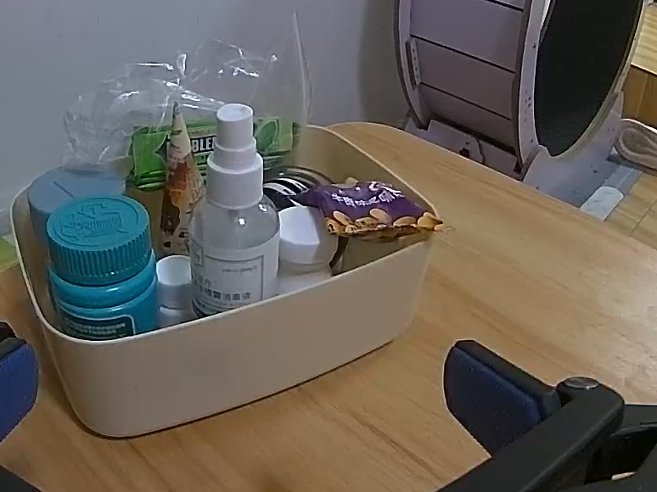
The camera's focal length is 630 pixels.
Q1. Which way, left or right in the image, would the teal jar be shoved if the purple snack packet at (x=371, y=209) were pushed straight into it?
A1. left

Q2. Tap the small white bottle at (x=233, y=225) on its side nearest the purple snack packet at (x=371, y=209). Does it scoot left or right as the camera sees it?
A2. left

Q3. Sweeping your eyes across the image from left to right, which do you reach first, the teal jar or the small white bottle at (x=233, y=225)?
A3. the teal jar

